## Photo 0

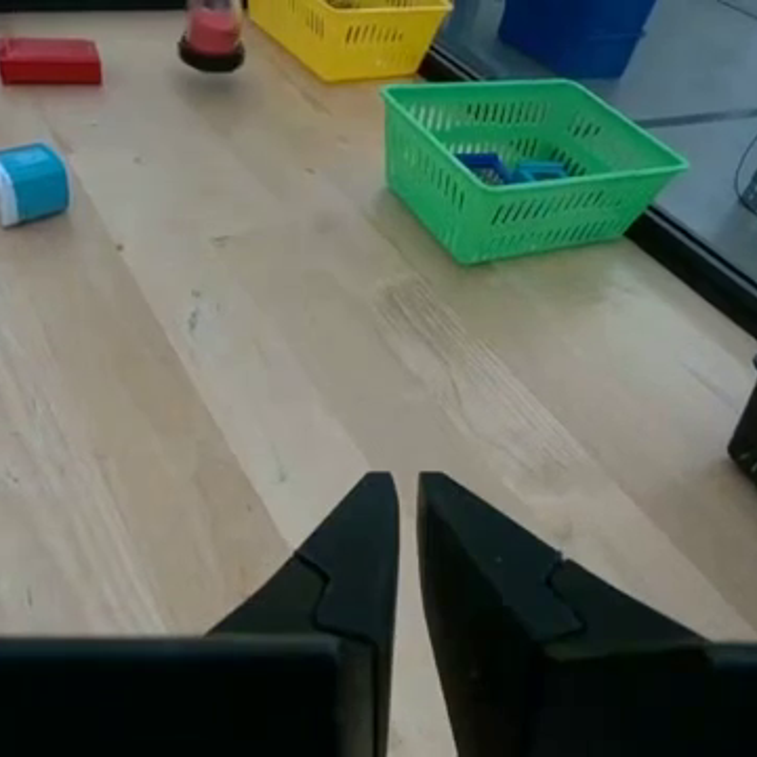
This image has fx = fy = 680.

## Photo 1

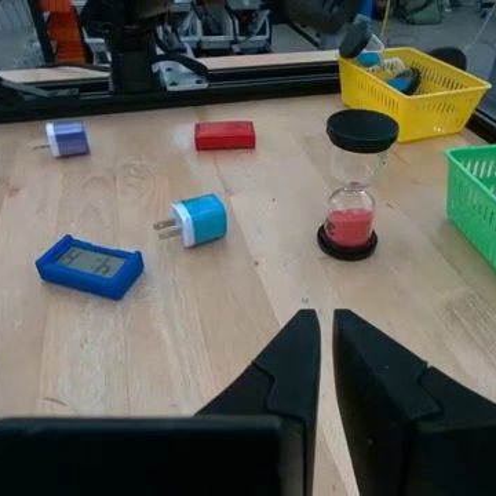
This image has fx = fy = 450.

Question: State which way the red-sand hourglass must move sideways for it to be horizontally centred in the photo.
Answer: left

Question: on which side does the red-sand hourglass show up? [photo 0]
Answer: left

